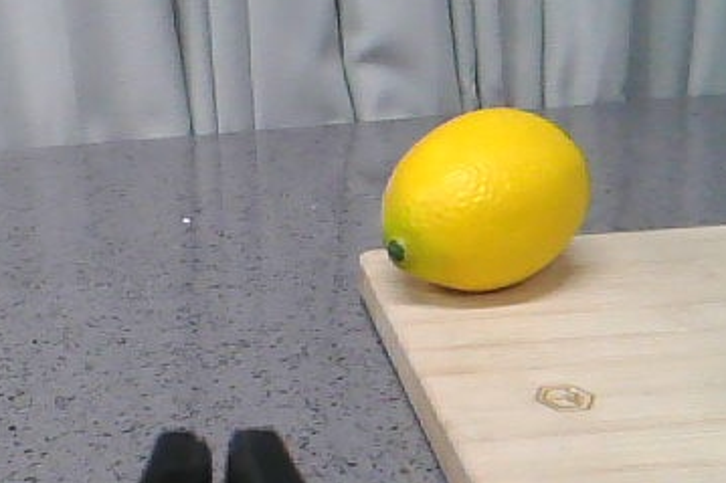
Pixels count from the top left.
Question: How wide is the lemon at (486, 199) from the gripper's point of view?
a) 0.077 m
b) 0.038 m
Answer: a)

